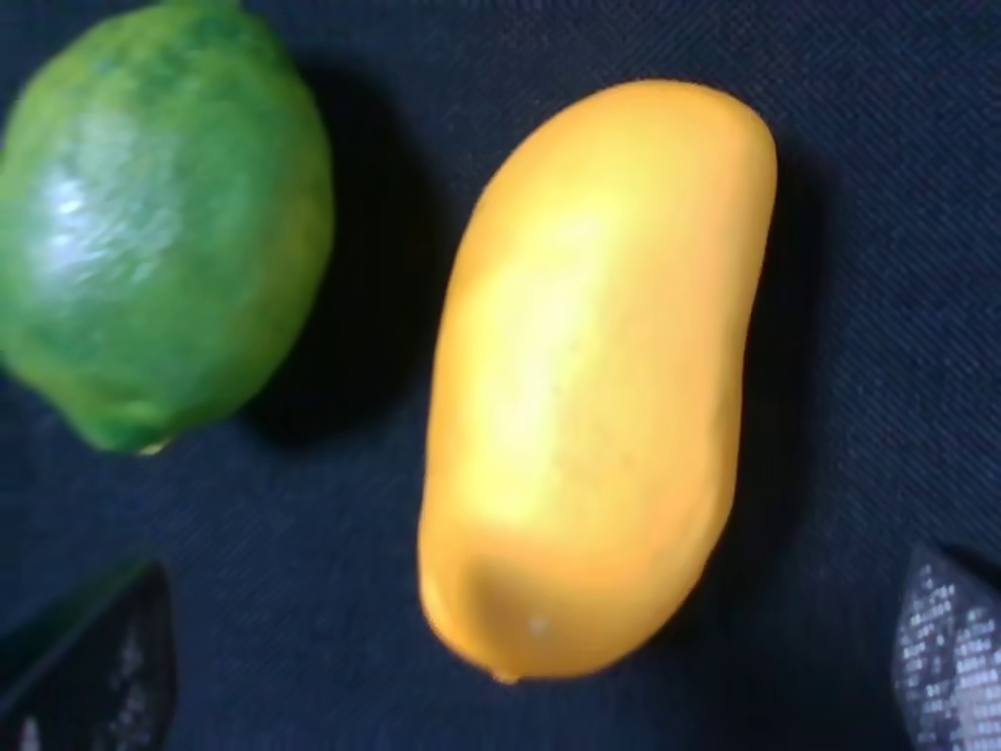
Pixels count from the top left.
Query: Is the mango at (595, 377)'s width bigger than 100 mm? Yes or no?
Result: No
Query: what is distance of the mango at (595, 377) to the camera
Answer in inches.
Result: 6 in, roughly.
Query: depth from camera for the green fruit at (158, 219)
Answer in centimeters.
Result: Roughly 17 cm.
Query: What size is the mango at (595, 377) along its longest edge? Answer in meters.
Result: around 0.11 m
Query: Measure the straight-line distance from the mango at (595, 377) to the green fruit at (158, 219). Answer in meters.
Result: roughly 0.08 m
